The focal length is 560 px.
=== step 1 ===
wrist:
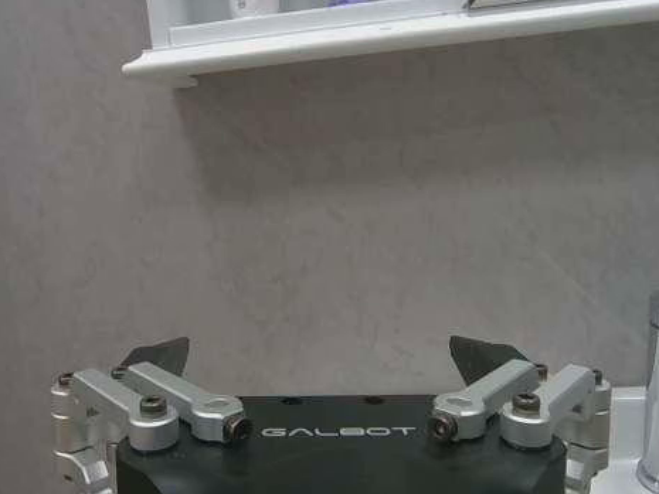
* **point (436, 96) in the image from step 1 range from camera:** 57.2 cm
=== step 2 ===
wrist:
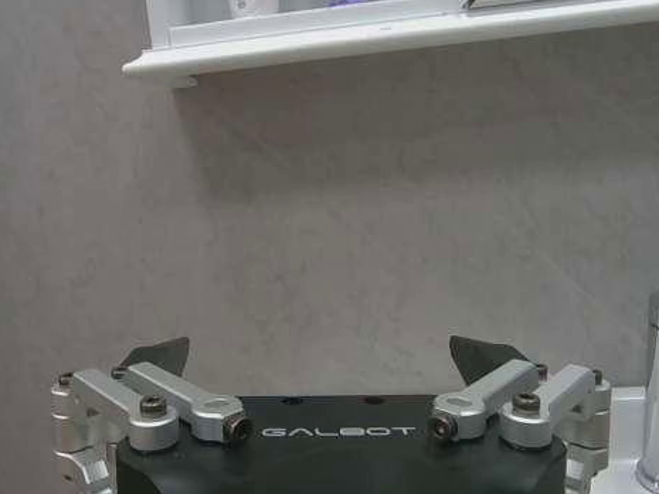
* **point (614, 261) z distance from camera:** 59.8 cm
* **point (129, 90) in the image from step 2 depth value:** 58.6 cm
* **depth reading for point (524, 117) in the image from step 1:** 57.2 cm
